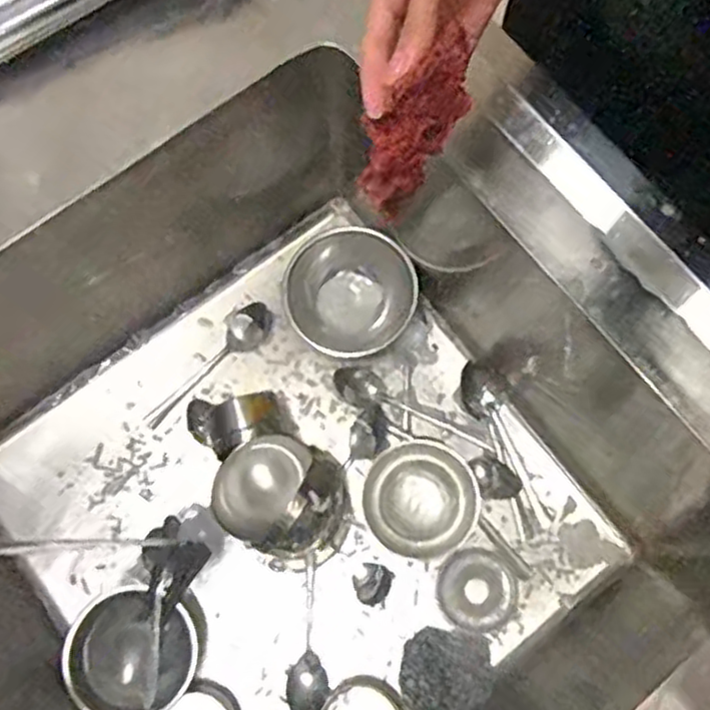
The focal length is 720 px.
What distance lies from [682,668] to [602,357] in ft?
1.238

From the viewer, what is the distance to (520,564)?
28.41 inches

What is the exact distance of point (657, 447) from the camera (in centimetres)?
74.6

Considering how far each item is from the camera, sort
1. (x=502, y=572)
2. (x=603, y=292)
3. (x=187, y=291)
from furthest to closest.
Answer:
(x=187, y=291) > (x=502, y=572) > (x=603, y=292)

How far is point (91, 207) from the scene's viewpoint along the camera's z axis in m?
0.545

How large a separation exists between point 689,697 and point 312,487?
357mm

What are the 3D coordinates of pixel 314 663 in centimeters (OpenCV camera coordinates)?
(-3.9, 30.2, 70.4)

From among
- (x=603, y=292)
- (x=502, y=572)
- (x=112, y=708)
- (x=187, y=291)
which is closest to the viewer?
(x=603, y=292)

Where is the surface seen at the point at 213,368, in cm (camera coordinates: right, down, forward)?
(-15.2, 1.4, 77.2)

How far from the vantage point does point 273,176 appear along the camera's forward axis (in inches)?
29.76

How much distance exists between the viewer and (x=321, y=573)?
724 millimetres

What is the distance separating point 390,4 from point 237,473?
464 millimetres

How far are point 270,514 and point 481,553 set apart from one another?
0.216 metres

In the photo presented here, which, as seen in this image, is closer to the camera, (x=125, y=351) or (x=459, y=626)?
(x=459, y=626)

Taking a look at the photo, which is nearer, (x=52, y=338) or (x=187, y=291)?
(x=52, y=338)

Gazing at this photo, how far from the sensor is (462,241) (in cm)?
78.7

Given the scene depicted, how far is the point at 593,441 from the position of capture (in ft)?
2.475

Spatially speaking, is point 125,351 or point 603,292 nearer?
point 603,292

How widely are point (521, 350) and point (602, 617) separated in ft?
0.895

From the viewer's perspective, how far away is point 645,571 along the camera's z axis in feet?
2.162

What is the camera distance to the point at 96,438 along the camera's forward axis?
75.5cm

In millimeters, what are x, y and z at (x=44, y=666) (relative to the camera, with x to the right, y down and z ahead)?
(-292, 293, 681)

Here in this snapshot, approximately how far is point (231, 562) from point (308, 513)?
0.129 meters
